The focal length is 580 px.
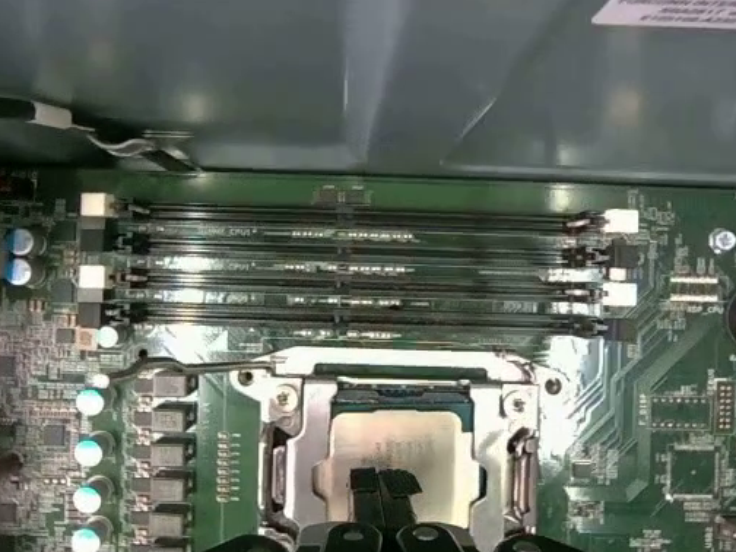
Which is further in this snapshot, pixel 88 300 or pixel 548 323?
pixel 548 323

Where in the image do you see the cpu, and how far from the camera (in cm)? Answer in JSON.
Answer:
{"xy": [435, 446], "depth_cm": 17.1}

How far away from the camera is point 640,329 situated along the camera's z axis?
0.182 meters

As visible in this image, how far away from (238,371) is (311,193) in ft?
0.192

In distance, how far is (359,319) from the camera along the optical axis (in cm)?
17.7

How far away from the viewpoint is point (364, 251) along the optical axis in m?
0.176

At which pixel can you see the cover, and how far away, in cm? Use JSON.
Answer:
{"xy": [297, 462], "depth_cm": 16.9}

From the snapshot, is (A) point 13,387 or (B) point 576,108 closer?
(B) point 576,108

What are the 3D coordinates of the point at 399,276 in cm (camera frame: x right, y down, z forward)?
(0.9, 0.0, 17.7)

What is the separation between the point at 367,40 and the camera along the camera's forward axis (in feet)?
0.295

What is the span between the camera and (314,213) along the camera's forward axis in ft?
0.576

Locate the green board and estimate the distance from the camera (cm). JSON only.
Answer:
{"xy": [666, 399], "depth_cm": 18.3}

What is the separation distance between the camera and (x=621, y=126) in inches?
5.03

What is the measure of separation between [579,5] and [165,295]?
0.453 ft

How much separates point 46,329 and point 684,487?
8.00 inches

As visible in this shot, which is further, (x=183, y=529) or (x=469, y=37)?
(x=183, y=529)

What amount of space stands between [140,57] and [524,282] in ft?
0.406

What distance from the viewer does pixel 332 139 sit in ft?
0.510

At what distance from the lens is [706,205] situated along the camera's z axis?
0.184 metres

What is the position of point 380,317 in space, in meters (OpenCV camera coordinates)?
(0.004, 0.013, 0.177)
